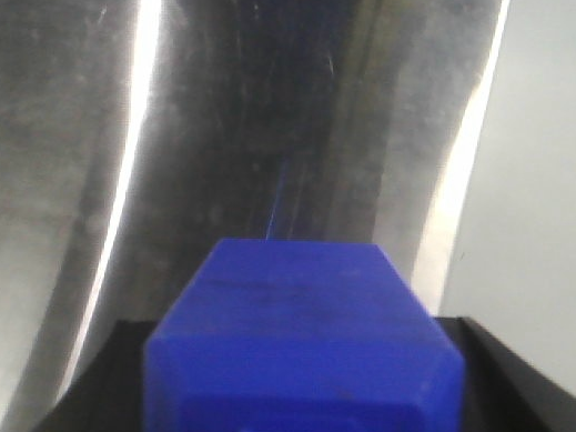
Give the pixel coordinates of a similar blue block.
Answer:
(300, 327)
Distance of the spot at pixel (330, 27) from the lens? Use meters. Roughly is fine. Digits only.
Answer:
0.22
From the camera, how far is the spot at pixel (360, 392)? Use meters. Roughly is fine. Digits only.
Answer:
0.07
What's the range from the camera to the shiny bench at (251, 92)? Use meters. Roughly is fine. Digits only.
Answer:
0.22
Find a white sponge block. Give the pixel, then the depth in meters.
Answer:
no white sponge block visible
